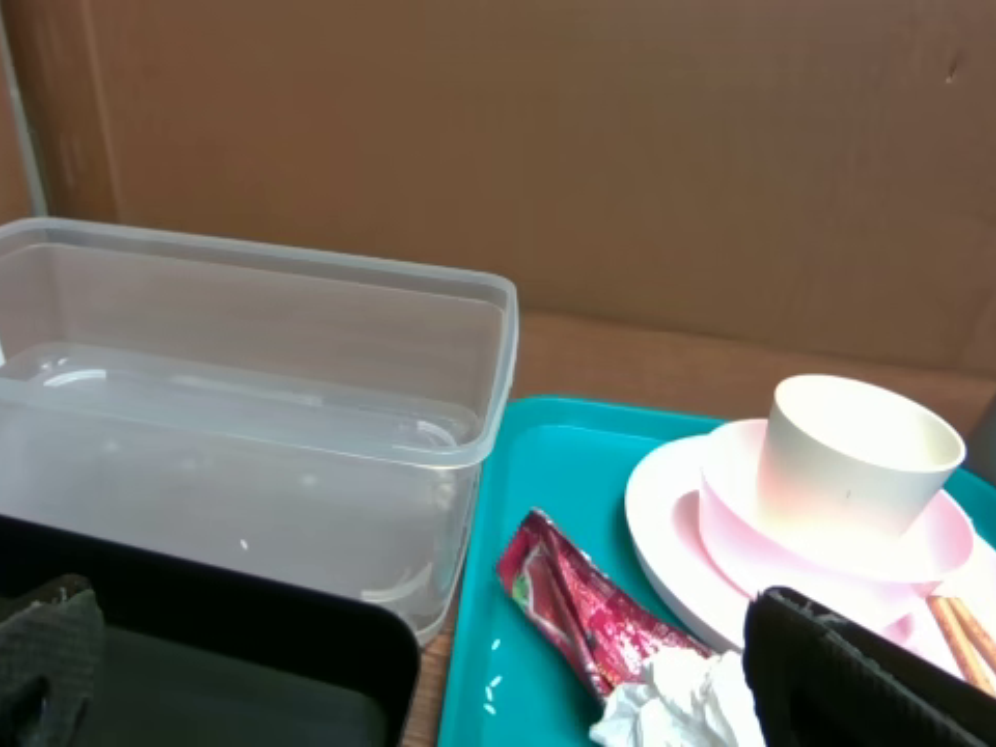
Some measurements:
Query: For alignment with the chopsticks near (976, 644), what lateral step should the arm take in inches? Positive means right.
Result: 8.8
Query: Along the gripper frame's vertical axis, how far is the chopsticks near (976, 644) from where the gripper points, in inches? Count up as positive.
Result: -5.7
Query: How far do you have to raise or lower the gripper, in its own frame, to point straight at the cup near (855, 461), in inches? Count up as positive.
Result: -3.1
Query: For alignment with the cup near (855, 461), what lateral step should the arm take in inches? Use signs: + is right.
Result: 6.9
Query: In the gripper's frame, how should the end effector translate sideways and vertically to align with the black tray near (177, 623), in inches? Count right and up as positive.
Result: [-4.0, -5.5]
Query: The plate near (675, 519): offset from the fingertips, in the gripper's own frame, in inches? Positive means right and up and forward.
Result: [5.2, -6.1, 8.6]
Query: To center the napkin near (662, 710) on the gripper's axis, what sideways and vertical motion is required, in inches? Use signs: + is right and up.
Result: [2.9, -4.4]
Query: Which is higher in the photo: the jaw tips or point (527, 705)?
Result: The jaw tips
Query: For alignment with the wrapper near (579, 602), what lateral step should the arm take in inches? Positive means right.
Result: 2.5
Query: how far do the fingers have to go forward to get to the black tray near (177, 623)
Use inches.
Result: 5.2
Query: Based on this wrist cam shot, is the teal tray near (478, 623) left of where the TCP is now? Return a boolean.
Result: False
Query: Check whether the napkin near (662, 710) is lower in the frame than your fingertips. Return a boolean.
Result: True
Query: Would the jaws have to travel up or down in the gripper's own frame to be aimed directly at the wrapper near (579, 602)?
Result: down
